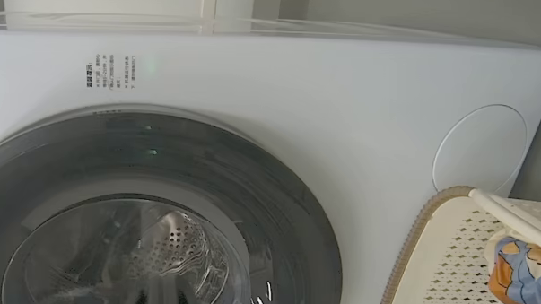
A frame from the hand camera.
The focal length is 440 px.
Seen from the camera, of the surface at (298, 292) and the surface at (193, 98) the further one is the surface at (298, 292).
The distance from the camera to the surface at (14, 123) comes out to 14.7 inches.
The surface at (212, 259) appears at a camera distance of 19.8 inches.
The surface at (22, 64) and the surface at (478, 14) are 21.4 inches apart.
The camera is separated from the surface at (478, 14) by 25.3 inches.
